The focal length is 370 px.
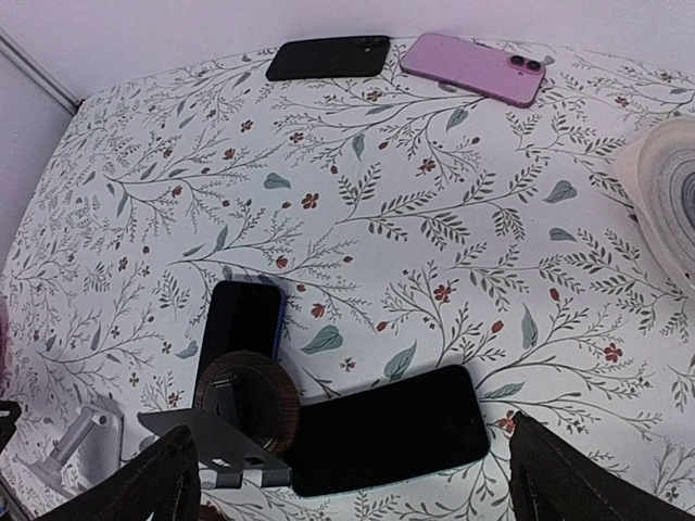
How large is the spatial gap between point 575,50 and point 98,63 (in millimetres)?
740

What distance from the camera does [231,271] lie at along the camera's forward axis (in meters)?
0.32

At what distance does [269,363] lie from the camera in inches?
10.40

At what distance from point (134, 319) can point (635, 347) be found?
17.77 inches

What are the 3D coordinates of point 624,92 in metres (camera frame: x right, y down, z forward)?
(0.283, -0.169, 0.279)

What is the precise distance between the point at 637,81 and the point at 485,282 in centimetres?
29.3

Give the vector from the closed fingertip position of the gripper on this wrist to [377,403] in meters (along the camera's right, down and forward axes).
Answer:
(0.018, 0.047, 0.147)

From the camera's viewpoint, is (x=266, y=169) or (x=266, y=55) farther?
(x=266, y=55)

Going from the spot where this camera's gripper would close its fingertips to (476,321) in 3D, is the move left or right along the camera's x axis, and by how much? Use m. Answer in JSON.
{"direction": "right", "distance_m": 0.090}

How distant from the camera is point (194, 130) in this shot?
415 mm

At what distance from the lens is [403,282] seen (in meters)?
0.28

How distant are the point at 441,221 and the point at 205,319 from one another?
22.0cm

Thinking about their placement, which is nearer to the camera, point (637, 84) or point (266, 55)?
point (637, 84)

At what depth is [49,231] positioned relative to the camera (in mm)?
453

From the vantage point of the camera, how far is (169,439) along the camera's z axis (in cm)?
8.1

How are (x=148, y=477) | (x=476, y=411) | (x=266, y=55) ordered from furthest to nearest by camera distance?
(x=266, y=55), (x=476, y=411), (x=148, y=477)

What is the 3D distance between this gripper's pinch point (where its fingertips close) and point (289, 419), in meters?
0.17

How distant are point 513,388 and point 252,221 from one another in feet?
0.86

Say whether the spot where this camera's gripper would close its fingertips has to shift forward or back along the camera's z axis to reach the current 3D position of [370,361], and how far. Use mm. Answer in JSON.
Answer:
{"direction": "forward", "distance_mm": 168}

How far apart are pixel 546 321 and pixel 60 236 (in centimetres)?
61.3

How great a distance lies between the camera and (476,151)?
0.30m

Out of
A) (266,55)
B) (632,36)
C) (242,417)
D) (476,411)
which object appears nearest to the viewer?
(476,411)

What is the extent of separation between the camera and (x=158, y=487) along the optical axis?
7.0 cm

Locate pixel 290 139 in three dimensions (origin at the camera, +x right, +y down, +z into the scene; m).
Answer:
(-0.059, -0.121, 0.361)

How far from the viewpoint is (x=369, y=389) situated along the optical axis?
0.26 metres

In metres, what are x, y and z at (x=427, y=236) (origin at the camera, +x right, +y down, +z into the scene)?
(0.061, -0.017, 0.285)

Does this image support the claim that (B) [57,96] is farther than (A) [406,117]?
Yes
